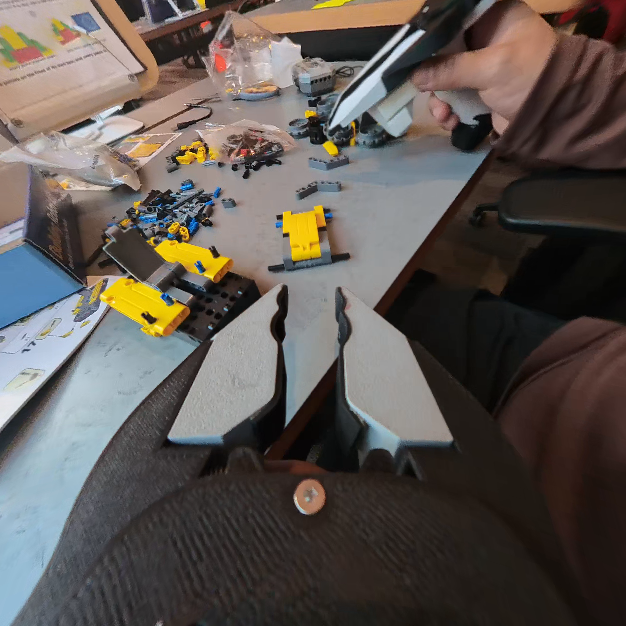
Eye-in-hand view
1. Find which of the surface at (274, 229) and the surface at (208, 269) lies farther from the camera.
The surface at (274, 229) is the farther one.
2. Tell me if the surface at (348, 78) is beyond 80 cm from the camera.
no
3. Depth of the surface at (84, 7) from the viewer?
Roughly 42 cm from the viewpoint.
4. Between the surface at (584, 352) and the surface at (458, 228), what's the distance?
It's about 115 cm.
